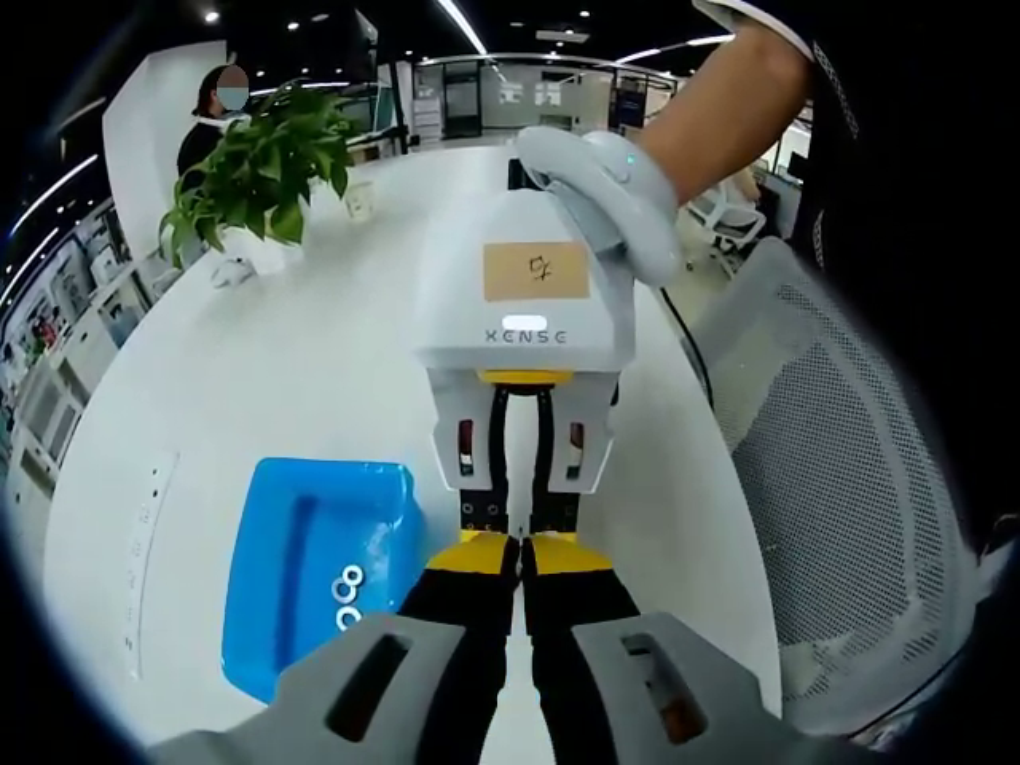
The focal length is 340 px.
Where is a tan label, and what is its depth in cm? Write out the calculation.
Pixel: (539, 270)
Opposite edges: (485, 272), (587, 269)
Size in the image = √((587 - 485)² + (272 - 269)²) = 102 px
True size ≈ 2.5 cm
Depth = focal length × true size / size in the image = 340 × 2.5 / 102 = 8.3 cm
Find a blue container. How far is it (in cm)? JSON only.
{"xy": [321, 518], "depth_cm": 20.7}
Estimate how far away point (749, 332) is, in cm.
27.9
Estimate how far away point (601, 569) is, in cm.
7.8
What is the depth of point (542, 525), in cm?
14.9
